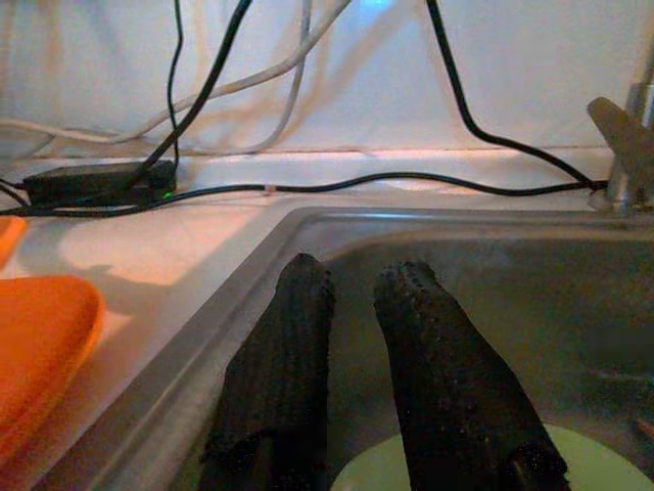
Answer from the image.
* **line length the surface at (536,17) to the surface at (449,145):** 11.2cm
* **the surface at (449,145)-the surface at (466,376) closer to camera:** the surface at (466,376)
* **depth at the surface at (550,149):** 33.7cm
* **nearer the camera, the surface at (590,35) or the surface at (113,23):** the surface at (590,35)
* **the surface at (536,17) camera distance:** 30.7cm
